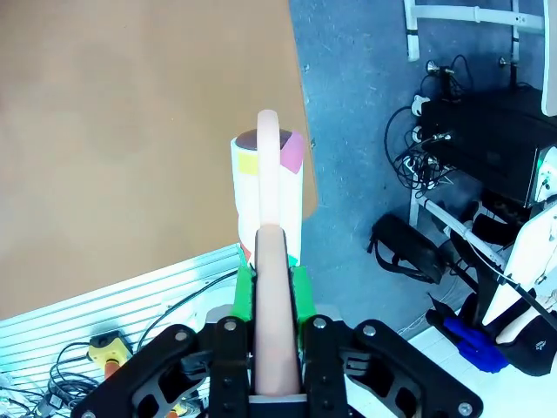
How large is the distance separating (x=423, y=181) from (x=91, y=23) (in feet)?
5.175

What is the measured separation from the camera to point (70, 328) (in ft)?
1.660

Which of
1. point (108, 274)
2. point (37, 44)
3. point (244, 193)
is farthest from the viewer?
point (108, 274)

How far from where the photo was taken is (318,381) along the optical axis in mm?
85

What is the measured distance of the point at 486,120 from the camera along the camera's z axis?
39.56 inches

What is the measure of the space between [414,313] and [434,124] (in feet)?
4.926

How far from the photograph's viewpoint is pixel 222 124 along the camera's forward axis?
0.374 metres

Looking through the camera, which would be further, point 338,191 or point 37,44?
point 338,191

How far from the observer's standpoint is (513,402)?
160.1cm

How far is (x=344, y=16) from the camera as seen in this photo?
1074 mm

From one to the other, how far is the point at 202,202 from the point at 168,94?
0.487 feet

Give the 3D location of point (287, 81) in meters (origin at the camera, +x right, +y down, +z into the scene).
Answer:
(0.011, -0.167, 0.370)

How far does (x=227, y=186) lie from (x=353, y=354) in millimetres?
340

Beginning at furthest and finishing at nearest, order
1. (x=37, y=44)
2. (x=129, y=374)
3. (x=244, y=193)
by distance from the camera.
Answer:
(x=37, y=44)
(x=244, y=193)
(x=129, y=374)

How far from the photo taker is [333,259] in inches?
63.87

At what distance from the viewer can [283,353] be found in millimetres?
107

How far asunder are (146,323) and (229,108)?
0.424m

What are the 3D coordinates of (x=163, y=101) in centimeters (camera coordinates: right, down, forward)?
(-13.6, -13.4, 33.8)

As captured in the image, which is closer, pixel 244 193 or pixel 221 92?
pixel 244 193

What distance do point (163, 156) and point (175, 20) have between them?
0.166 metres

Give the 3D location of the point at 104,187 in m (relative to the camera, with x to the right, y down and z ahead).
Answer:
(-0.221, -0.036, 0.360)

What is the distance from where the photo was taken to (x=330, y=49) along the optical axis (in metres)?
1.124

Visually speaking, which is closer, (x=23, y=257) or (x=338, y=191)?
(x=23, y=257)
